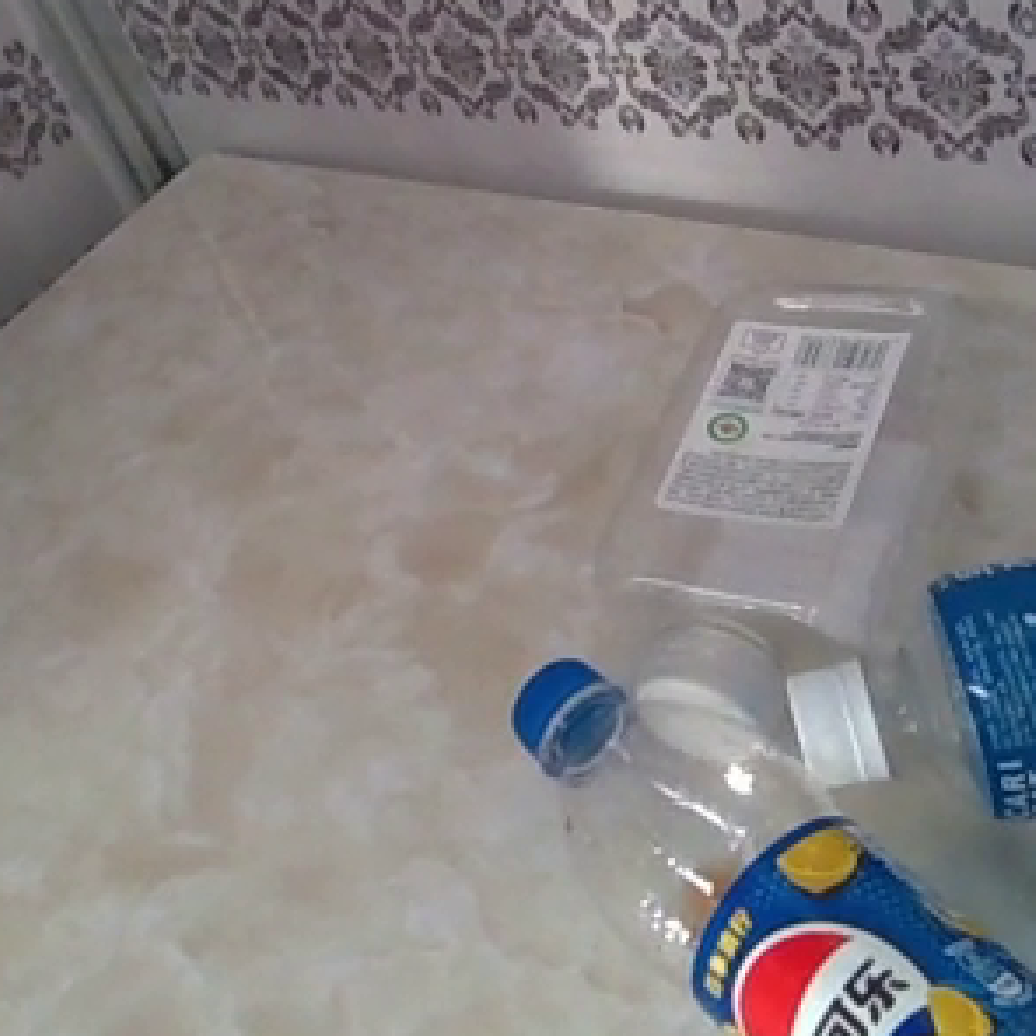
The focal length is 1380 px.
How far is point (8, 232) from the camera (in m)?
0.820
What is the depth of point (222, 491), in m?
0.581
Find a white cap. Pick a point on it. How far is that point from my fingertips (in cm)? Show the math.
Where the fingertips would meet: at (461, 846), depth ~ 9.3 cm
White cap: at (838, 722), depth ~ 35.3 cm
Forward = object depth - fingertip depth = 35.3 - 9.3 = 26.0 cm
Right of the fingertips ~ 9.9 cm
Down from the fingertips ~ 6.7 cm
Straight-line distance = sqrt(forward**2 + right**2 + down**2) = sqrt(26.0**2 + 9.9**2 + 6.7**2) = 28.6 cm
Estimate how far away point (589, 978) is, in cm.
36.8
